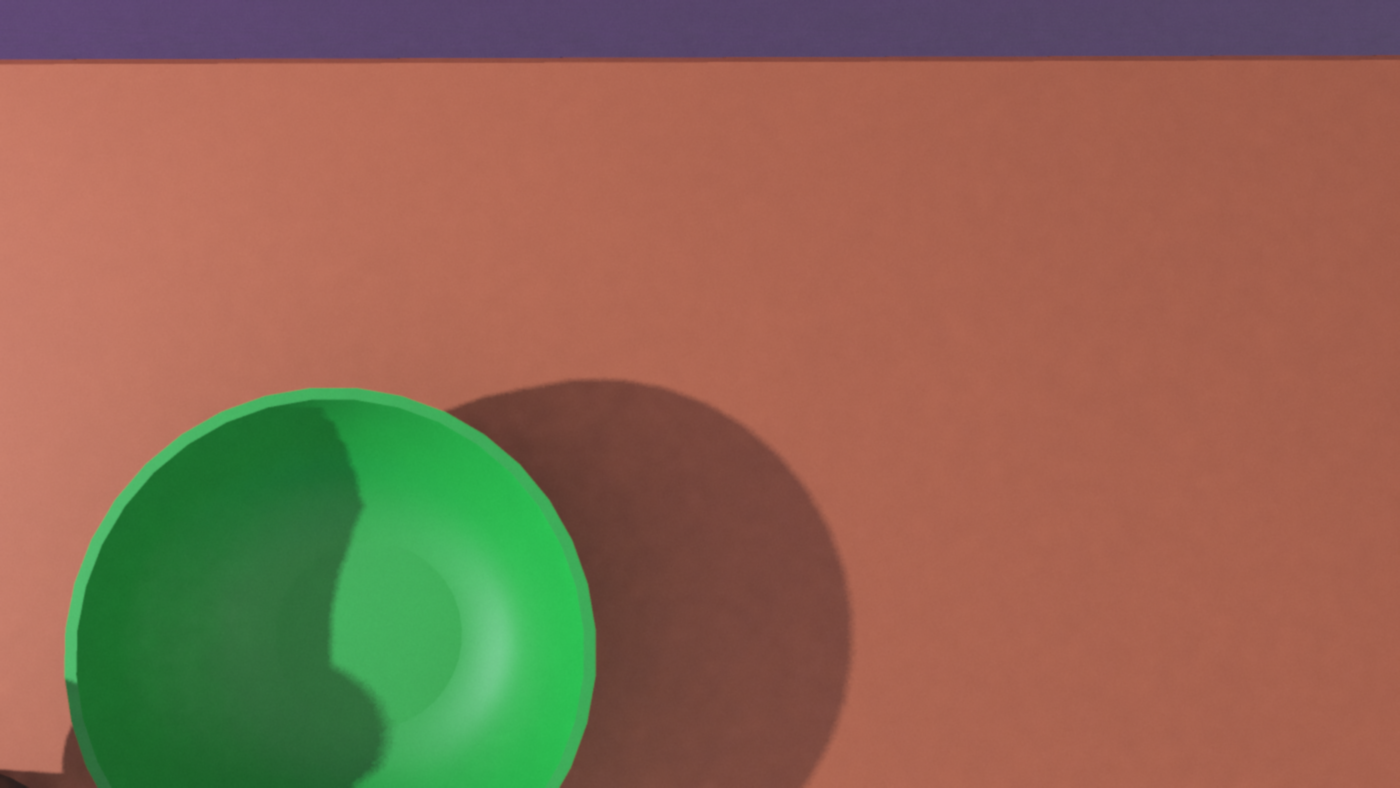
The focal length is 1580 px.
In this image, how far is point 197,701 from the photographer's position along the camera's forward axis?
431mm

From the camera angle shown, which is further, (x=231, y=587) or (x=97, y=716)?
(x=231, y=587)

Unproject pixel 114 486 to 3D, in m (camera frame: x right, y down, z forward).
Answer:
(-0.166, 0.026, 0.449)

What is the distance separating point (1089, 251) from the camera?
451 millimetres

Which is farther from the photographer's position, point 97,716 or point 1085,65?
point 1085,65

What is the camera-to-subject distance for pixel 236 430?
410mm

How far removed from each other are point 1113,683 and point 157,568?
264 mm

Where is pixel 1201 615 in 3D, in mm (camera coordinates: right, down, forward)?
(141, 62, 446)

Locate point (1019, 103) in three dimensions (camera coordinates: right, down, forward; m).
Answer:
(0.092, -0.083, 0.454)

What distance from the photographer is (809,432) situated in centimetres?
44.9

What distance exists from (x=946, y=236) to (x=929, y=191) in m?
0.014

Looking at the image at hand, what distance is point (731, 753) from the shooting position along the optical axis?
0.444 m

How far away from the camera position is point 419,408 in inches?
15.74

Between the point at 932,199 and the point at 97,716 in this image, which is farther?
the point at 932,199

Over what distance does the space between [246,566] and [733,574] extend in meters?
0.136

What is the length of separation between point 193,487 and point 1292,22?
0.793 metres

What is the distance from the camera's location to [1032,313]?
45.0 cm

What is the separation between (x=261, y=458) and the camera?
0.425 m

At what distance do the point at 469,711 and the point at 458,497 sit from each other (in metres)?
0.060

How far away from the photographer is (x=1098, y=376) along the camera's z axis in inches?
17.69

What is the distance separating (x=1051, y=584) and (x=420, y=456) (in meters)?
0.179
